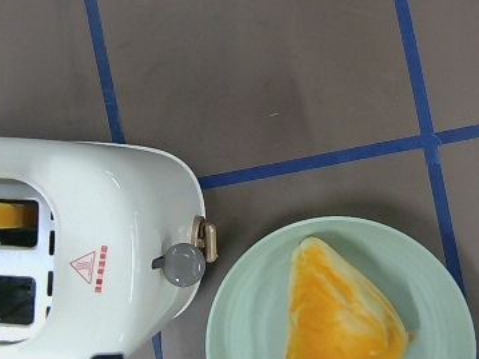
Can I get the width of the small grey knob near (x=183, y=262)?
Answer: Roughly 2.4 centimetres.
Tell me the distance from the viewpoint to the toaster.
Answer: Roughly 33.0 centimetres.
Depth of the small grey knob near (x=183, y=262) from the viewer?
Answer: Roughly 34.8 centimetres.
The small grey knob near (x=183, y=262) to the toaster near (x=70, y=286), how far?
Answer: Roughly 6.1 centimetres.
